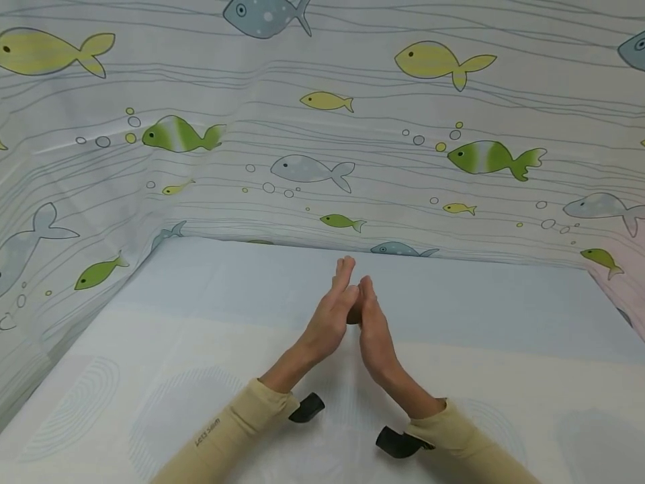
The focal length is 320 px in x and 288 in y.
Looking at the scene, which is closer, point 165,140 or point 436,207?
point 165,140

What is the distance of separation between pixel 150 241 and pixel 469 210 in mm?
673

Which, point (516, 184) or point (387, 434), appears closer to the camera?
point (387, 434)

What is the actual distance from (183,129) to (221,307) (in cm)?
36.5

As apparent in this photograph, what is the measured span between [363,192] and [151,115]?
0.41 meters

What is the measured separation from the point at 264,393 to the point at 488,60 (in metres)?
0.60

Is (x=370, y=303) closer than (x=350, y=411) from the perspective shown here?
Yes

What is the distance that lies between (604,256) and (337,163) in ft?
2.08

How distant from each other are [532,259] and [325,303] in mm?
602

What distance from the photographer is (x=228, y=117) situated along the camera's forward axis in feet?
1.86

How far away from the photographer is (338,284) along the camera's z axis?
423 mm

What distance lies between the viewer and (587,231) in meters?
0.66

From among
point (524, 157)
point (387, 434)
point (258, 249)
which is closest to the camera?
point (387, 434)

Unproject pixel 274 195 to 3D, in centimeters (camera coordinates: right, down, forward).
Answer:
(-10.3, -11.1, 68.7)

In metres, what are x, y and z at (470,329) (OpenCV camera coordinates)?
(0.756, 0.493, 1.565)

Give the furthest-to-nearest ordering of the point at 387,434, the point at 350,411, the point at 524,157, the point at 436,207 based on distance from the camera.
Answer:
the point at 436,207 > the point at 524,157 > the point at 350,411 > the point at 387,434

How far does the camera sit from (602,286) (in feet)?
2.21

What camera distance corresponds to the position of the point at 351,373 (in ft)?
1.62

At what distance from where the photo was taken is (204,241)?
772mm

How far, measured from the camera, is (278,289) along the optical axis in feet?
2.08

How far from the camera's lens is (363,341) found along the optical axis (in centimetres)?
38.2

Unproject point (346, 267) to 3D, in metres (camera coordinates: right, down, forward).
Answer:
(0.035, 0.041, 0.456)

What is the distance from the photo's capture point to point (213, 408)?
453 mm
